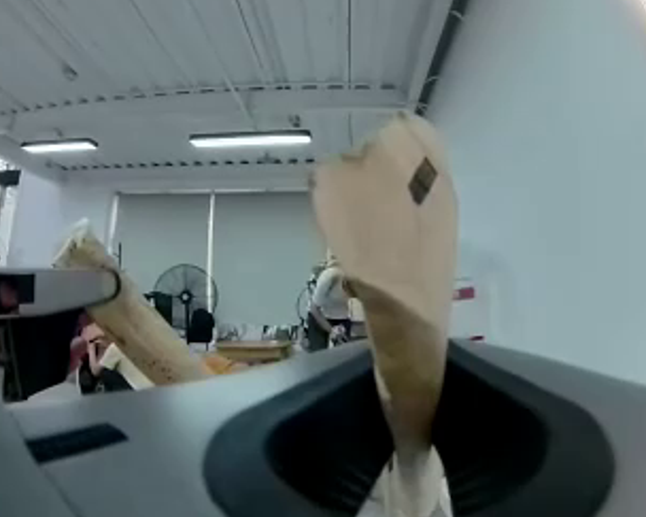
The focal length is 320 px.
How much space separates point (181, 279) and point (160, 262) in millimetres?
600

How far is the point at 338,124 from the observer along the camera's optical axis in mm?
3545

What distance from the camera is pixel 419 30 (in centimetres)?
189.9

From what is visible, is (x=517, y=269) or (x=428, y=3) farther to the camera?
(x=428, y=3)

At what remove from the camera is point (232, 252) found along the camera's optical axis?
4838 mm

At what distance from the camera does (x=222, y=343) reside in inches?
186.56

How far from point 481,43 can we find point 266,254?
4.026 meters

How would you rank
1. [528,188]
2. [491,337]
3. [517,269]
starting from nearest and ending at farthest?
1. [528,188]
2. [517,269]
3. [491,337]

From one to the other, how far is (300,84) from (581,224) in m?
2.713

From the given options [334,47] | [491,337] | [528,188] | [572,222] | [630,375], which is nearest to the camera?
[630,375]

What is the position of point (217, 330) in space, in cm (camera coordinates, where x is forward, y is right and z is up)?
(491.0, -153.8, -106.5)

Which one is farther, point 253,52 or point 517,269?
point 253,52

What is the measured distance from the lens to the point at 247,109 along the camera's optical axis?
2.883 metres

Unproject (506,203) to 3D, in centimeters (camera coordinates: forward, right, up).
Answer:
(123.5, 79.8, 21.9)

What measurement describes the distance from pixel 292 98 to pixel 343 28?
972 mm

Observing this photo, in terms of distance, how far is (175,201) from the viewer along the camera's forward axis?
4841 millimetres

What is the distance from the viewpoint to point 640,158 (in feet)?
1.572

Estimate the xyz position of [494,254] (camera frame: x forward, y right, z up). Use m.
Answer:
(1.421, 0.818, -0.007)

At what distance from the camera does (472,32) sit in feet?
4.526

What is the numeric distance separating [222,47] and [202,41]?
15.9 cm

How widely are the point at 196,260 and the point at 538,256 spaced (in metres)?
4.626

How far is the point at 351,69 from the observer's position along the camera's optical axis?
8.129 ft

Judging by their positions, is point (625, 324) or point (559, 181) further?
point (559, 181)
